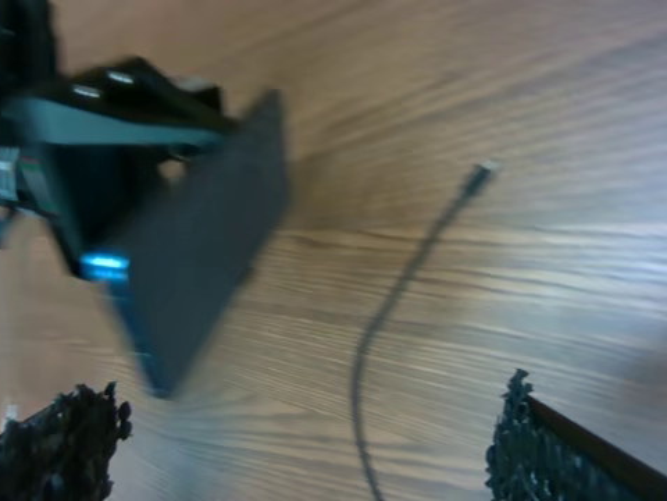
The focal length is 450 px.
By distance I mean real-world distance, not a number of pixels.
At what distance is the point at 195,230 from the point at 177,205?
0.051 ft

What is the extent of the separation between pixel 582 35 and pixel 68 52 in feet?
2.81

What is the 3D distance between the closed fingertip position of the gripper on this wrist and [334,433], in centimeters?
31.9

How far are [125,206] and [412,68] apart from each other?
0.836ft

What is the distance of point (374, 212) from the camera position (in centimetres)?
38.6

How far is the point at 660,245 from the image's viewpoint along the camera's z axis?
0.887 feet

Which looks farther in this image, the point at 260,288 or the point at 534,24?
the point at 260,288

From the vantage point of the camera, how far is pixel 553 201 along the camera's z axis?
30.5 cm

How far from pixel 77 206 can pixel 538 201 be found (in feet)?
0.92

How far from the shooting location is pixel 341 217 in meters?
0.41

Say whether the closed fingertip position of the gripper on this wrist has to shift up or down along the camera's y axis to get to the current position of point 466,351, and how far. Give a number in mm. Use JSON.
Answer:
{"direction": "down", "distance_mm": 38}

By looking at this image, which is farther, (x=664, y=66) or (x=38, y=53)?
(x=664, y=66)

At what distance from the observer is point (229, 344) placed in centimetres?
47.6

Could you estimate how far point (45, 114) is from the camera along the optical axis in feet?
0.59

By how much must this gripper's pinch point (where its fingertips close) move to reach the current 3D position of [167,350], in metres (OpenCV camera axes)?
(-0.059, 0.004, 0.078)

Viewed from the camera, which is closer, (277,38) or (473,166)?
(473,166)

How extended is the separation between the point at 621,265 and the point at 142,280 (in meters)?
0.27

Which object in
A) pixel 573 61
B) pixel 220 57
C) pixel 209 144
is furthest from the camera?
pixel 220 57

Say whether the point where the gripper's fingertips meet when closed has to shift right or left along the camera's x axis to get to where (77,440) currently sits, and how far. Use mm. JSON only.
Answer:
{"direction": "left", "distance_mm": 40}

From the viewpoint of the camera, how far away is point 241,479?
1.472ft

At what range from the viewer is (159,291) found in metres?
0.16

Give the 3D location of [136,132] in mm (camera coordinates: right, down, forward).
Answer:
(-83, -50, 185)

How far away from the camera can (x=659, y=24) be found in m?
0.28

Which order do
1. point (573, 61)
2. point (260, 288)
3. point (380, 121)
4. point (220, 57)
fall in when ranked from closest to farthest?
point (573, 61) → point (380, 121) → point (260, 288) → point (220, 57)

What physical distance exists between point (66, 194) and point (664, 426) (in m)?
0.34

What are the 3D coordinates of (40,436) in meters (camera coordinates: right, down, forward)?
(-0.046, 0.029, 0.068)

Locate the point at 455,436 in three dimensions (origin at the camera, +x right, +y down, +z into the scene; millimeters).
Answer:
(87, 134, 329)
